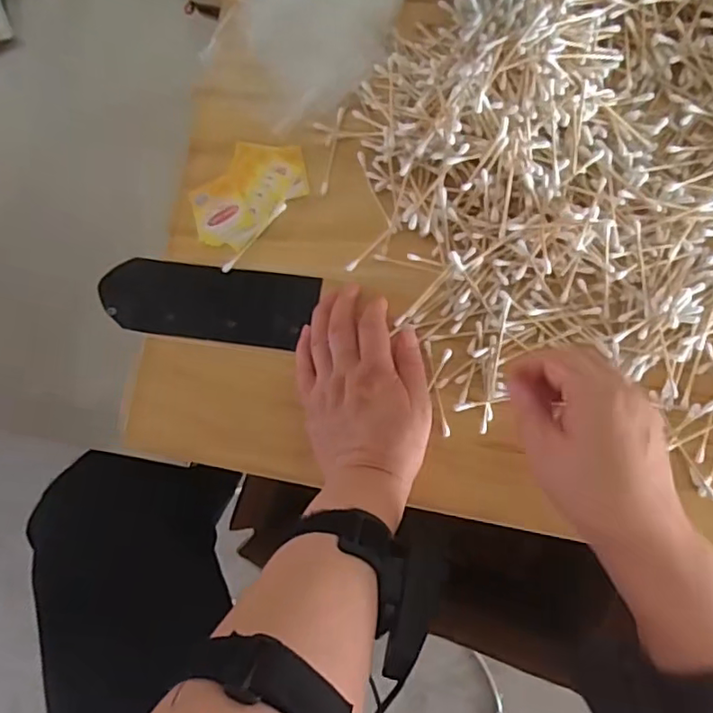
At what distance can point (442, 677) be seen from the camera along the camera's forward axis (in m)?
0.890

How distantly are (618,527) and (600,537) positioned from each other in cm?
1.1

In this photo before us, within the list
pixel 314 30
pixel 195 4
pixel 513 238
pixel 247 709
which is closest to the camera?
pixel 247 709

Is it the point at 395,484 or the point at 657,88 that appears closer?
the point at 395,484

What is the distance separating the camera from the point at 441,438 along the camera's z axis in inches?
17.13

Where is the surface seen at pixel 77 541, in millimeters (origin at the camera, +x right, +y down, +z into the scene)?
(-237, 157, 497)

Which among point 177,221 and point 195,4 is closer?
point 177,221

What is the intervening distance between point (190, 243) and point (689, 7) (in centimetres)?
42.7

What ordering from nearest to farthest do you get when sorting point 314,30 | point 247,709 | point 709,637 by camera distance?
point 247,709
point 709,637
point 314,30

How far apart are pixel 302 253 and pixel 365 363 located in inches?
4.55

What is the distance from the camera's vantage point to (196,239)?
1.573ft

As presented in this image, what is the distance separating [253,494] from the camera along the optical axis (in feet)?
1.912

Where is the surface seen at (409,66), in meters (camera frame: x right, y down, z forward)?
(0.040, -0.221, 0.445)

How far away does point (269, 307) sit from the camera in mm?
471

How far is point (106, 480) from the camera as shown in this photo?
0.521m

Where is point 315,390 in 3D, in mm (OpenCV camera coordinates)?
(-30, 25, 427)

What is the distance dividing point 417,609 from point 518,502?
0.112m

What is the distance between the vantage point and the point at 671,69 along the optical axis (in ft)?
1.465

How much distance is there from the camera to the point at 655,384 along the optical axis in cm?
42.9

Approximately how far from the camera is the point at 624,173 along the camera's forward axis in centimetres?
42.5

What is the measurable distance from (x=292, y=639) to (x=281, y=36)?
444mm

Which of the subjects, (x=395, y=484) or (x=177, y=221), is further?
(x=177, y=221)

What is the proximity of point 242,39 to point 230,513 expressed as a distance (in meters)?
0.426
